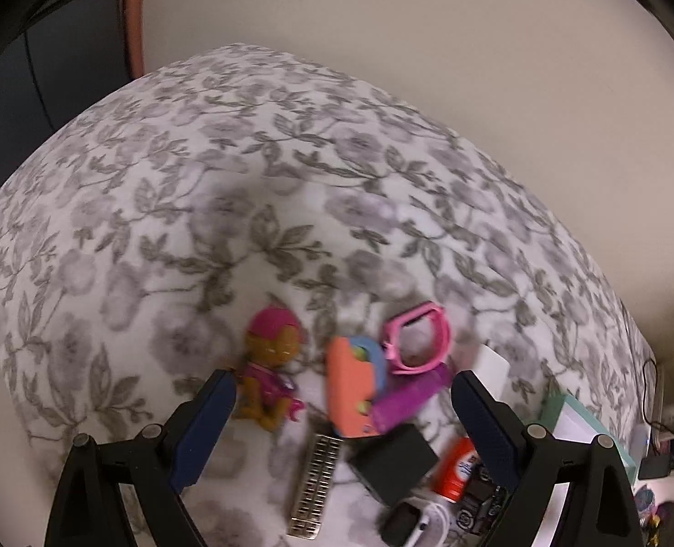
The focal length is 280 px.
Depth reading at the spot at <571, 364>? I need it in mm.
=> about 233 millimetres
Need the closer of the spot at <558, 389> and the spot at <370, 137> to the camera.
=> the spot at <558, 389>
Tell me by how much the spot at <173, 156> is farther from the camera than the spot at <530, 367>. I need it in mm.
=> about 42 millimetres
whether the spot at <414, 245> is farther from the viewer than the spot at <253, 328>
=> yes
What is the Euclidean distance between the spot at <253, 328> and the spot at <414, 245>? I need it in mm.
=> about 171 millimetres
